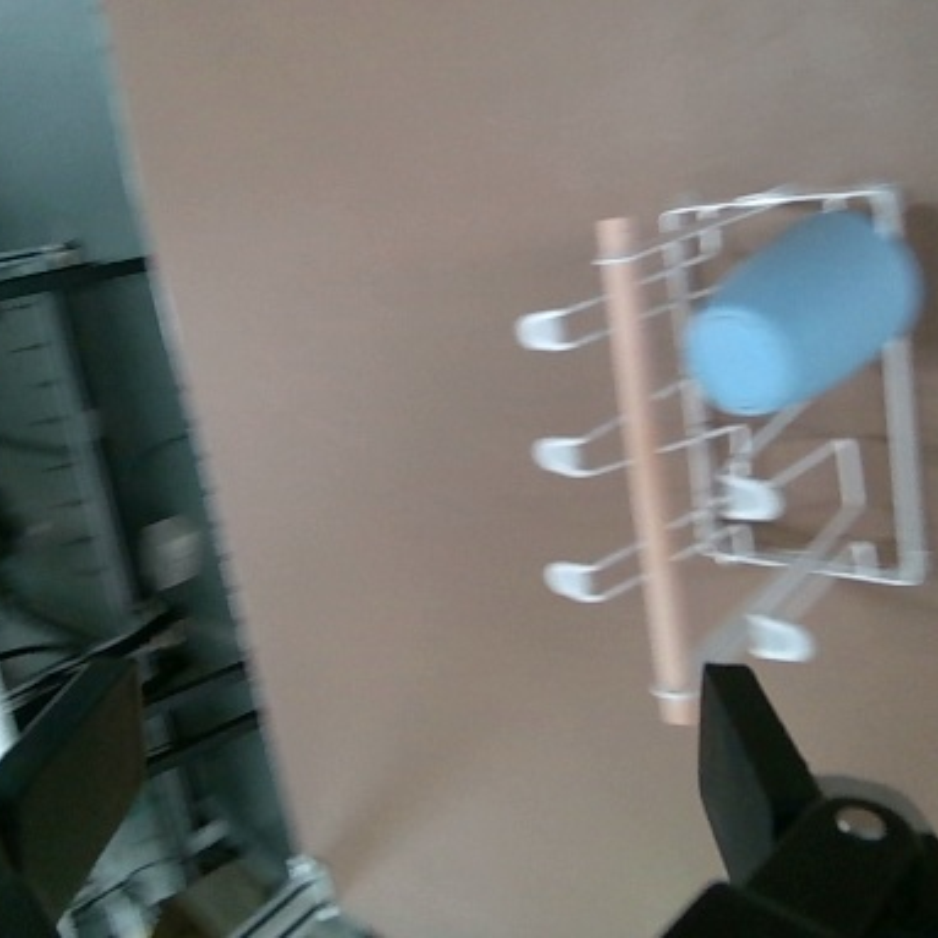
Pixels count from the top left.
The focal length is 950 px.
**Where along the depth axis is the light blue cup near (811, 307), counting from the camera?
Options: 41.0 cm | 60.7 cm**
41.0 cm

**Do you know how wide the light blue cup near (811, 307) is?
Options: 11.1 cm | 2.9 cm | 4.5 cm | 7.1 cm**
7.1 cm

